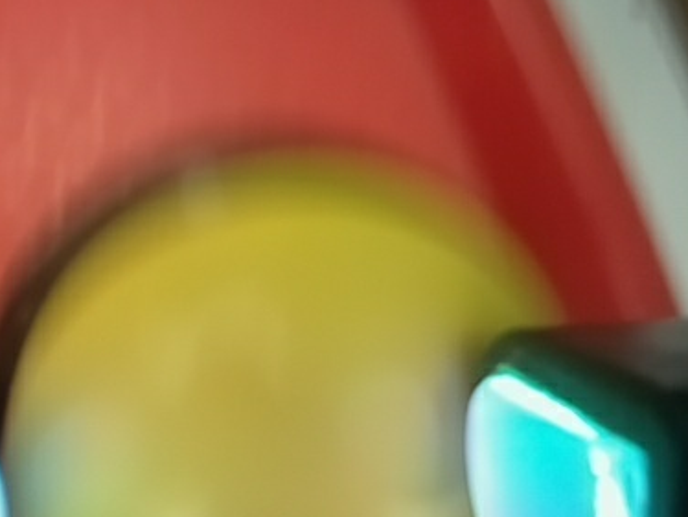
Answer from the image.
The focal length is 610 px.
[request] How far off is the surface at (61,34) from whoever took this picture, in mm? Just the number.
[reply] 96
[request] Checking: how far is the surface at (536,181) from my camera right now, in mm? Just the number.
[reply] 115
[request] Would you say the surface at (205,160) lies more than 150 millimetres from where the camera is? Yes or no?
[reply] No.
